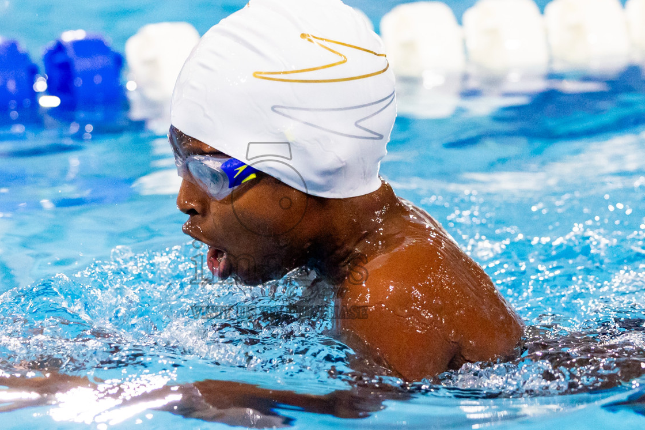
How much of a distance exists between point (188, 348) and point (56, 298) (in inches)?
37.6

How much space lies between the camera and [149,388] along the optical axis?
4.09m

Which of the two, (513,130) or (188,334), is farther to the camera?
(513,130)

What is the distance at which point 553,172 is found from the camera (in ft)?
28.6

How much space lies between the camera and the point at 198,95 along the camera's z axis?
4.06 m

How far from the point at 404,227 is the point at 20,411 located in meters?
1.10

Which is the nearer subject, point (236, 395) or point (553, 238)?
point (236, 395)

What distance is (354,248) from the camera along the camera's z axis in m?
4.31

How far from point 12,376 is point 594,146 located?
591cm

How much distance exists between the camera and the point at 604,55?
13.8m

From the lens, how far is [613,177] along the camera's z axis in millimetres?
8394

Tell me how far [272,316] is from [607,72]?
27.5ft

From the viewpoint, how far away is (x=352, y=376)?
4109 mm

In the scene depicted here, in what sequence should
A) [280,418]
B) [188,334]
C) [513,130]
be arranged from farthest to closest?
[513,130] → [188,334] → [280,418]

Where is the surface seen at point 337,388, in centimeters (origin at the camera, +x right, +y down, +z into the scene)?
(4, 42, 410)

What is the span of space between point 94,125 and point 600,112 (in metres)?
3.27

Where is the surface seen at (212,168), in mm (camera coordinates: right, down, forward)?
(-267, -114, 4074)

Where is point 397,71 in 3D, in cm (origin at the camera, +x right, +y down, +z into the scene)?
(59, -114, 1334)

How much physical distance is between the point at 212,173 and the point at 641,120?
22.1 ft

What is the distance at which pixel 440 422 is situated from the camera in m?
3.84

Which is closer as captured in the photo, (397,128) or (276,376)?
(276,376)

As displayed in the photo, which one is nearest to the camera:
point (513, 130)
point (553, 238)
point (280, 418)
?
point (280, 418)

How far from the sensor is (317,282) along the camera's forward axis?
4.84 metres
